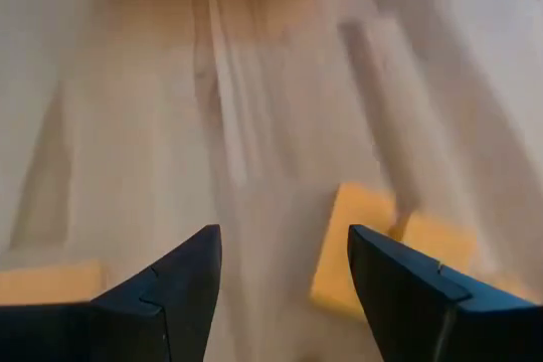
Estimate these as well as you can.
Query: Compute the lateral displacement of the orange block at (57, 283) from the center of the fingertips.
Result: Left: 4.1 in.
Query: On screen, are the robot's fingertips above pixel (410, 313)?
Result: Yes.
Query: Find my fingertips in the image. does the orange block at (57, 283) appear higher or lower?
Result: Lower.
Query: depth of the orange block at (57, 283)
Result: Approx. 6.0 in.
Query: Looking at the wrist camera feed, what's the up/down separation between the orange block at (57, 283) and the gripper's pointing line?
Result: Down: 1.6 in.
